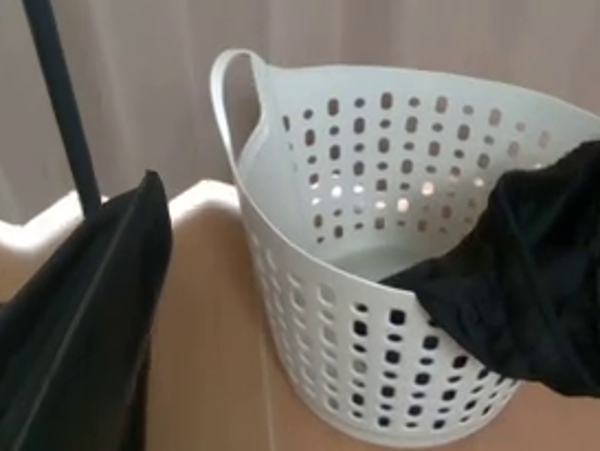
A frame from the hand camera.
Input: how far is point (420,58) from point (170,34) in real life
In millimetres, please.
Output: Around 345 millimetres
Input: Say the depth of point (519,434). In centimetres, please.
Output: Around 84.9 centimetres
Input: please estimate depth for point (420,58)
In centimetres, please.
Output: Around 99.1 centimetres
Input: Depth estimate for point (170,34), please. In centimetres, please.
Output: Around 98.6 centimetres
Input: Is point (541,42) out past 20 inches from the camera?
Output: Yes
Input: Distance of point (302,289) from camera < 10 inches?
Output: No
